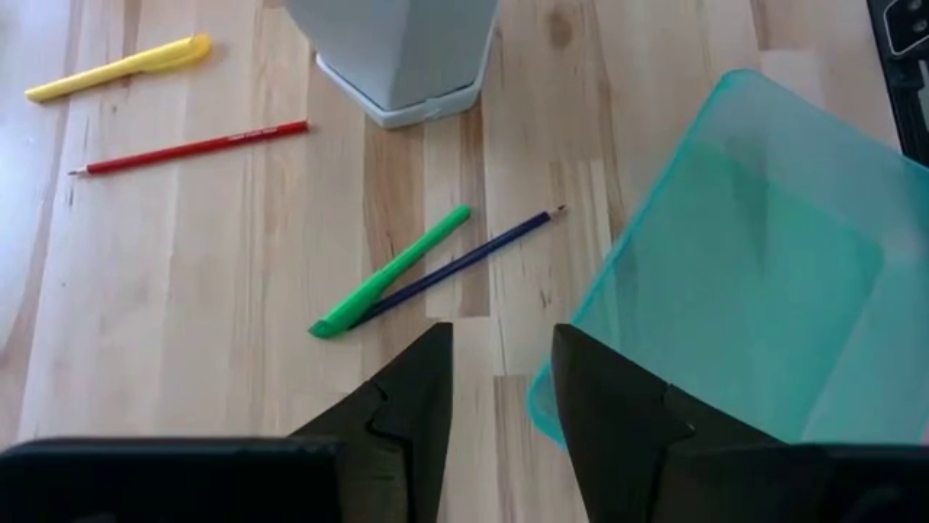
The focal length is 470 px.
How far is it from the fingertips to the translucent teal tray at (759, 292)? Report lengths in cm. Format: JSON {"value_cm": 29.2}
The red pencil at (198, 147), left or right of the fingertips, and how much? Report lengths in cm. Format: JSON Count left as positive. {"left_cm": 20.8}
In gripper terms, how much left/right and up/down until the tool tip points at the yellow pen at (179, 53)? Report lengths in cm. Format: JSON Positive means left and up. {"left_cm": 23.1, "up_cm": 8.7}
How far must I push the gripper forward so the fingertips line up with the dark pencil at (459, 263)? Report lengths in cm. Format: JSON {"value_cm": 21.1}
Camera view: the dark pencil at (459, 263) left or right of the gripper? Format: JSON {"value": "left"}
Work out how far left or right the green pen at (334, 324) is from the claw. Report lengths in cm. Format: JSON Positive means left. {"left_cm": 9.9}
In the direction the fingers point, how far is the green pen at (334, 324) ahead of the jaws? Report lengths in cm. Format: JSON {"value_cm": 18.3}
